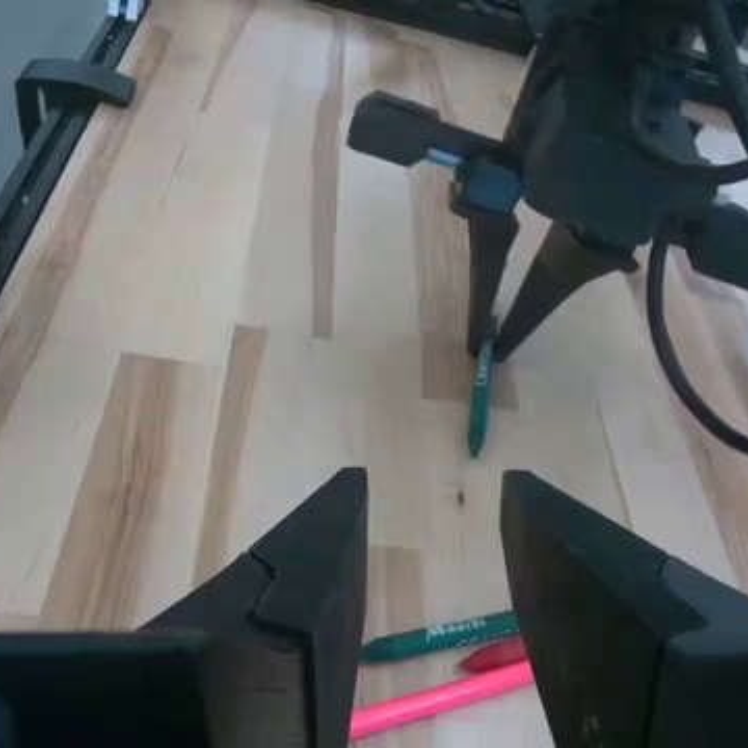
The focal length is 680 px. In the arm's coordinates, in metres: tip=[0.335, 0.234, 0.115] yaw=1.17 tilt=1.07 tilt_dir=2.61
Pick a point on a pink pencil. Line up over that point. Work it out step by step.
Pink pencil: at (377, 717)
Spot straight below the gripper: (298, 707)
Offset right in the picture ≈ 0.025 m
Offset up in the picture ≈ -0.002 m
Picture right, in the arm's axes = (cos(yaw), sin(yaw)) = (cos(1.17), sin(1.17)) = (0.390, 0.921)
Picture up, in the arm's axes = (-sin(yaw), cos(yaw)) = (-0.921, 0.390)
Move = offset right × picture right + offset up × picture up = 0.025 × (0.390, 0.921) + (-0.002) × (-0.921, 0.390) = (0.012, 0.022) m
Target = tip + move = (0.335, 0.234) + (0.012, 0.022) = (0.347, 0.256) m
Length of the move = √(0.012² + 0.022²) = 0.025 m
Lined up already (within 0.02 m)? 0.025 ≥ 0.02, so no
